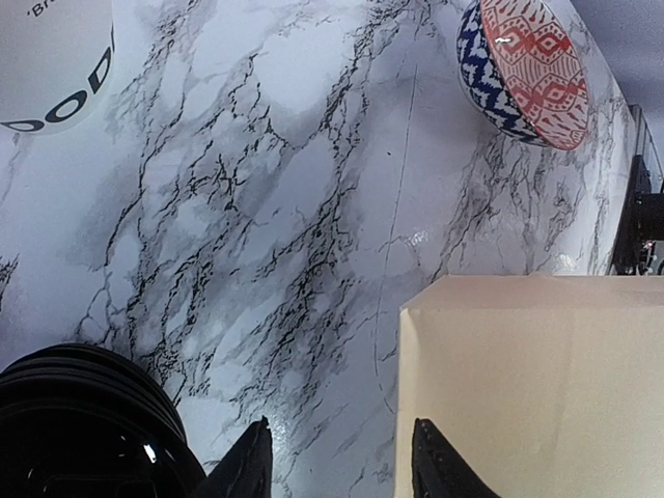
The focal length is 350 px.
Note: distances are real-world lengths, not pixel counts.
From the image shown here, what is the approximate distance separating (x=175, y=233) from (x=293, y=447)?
12.4 cm

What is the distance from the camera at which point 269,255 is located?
0.526ft

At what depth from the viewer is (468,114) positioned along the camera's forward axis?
210 mm

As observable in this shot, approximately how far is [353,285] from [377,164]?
0.215ft

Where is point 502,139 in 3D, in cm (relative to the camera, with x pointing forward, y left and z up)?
(22.5, -11.9, 8.4)

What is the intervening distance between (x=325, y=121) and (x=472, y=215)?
11.0 cm

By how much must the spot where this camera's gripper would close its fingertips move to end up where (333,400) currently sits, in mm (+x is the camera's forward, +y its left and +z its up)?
(84, 4, -24)

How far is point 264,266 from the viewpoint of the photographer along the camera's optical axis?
0.160 meters

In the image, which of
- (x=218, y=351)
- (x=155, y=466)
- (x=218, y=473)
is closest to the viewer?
(x=218, y=473)

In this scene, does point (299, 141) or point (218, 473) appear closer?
point (218, 473)

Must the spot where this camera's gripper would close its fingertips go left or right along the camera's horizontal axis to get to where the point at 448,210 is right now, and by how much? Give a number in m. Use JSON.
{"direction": "right", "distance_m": 0.066}

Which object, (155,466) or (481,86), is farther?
(481,86)

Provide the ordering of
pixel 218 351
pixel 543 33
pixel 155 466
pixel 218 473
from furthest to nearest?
1. pixel 543 33
2. pixel 218 351
3. pixel 155 466
4. pixel 218 473

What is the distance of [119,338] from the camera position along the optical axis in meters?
0.132

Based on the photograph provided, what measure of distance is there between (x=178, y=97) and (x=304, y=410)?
0.546 feet

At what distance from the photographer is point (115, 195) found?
0.130 m

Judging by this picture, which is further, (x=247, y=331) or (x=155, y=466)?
(x=247, y=331)

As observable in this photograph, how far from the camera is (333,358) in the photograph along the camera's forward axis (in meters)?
0.176

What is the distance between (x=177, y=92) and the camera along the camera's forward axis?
13.8 centimetres

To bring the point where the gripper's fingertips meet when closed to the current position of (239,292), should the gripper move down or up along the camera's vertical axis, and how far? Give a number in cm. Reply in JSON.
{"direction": "up", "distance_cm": 3.7}

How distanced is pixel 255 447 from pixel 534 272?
9.59 inches

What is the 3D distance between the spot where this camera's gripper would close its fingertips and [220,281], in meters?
0.090

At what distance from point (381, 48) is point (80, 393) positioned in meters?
0.217

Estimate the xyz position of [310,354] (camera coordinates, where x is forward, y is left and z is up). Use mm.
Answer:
(170, 14, -49)

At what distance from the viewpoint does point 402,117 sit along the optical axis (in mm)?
188

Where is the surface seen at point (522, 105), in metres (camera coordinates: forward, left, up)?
(0.217, -0.135, 0.111)

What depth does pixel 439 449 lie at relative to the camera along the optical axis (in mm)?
73
